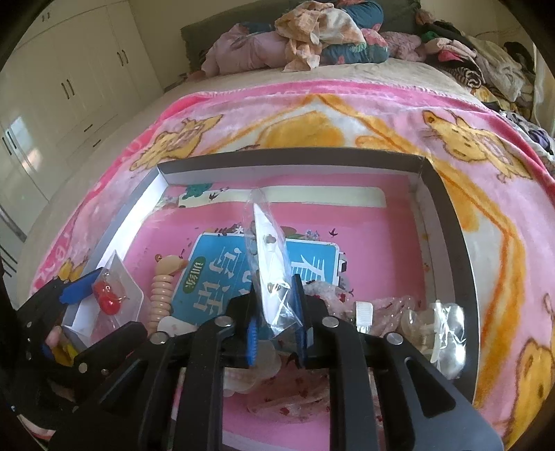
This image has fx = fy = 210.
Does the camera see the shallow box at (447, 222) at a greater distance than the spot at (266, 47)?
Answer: nope
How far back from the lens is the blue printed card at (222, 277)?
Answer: 15.3 cm
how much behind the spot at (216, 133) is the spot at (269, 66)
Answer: 53.4 cm
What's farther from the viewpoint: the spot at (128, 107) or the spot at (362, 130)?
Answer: the spot at (128, 107)
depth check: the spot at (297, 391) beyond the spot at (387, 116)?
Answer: nope
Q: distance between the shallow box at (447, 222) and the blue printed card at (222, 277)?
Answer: 17.1 cm
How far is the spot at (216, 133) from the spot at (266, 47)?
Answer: 83.3 cm
